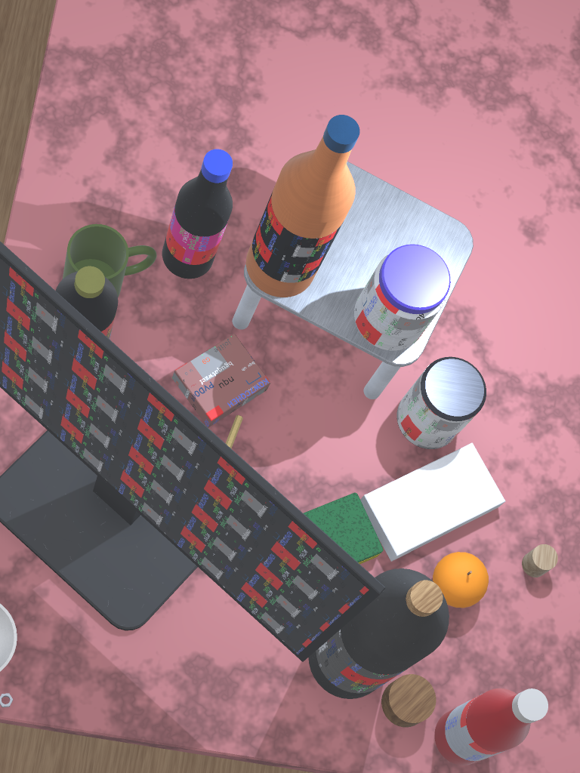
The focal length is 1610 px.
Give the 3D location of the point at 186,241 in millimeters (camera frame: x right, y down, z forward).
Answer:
(-112, -158, 1750)

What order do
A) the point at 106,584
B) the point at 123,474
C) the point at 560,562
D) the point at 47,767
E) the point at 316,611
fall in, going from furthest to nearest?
the point at 47,767 > the point at 560,562 > the point at 106,584 > the point at 123,474 > the point at 316,611

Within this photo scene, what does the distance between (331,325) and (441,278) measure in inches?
5.71

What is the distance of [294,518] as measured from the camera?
4.342 feet

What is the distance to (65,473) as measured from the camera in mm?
1723

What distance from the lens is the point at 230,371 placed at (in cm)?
178.1

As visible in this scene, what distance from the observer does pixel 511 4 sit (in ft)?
6.73

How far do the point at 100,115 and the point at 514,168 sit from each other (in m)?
0.51

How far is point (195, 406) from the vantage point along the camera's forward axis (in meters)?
1.77

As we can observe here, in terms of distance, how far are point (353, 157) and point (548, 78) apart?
28.9 cm

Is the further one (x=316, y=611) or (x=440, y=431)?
(x=440, y=431)

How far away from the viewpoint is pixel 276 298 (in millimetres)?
1703

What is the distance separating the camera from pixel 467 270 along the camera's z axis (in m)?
1.91

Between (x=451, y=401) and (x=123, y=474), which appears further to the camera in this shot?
(x=451, y=401)

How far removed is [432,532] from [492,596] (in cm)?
10.1

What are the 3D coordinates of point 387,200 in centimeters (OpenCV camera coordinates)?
(10.8, -20.5, 176.9)

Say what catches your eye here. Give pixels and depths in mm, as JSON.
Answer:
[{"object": "bottle", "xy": [304, 213], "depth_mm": 1526}]

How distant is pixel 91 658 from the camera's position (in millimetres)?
1672
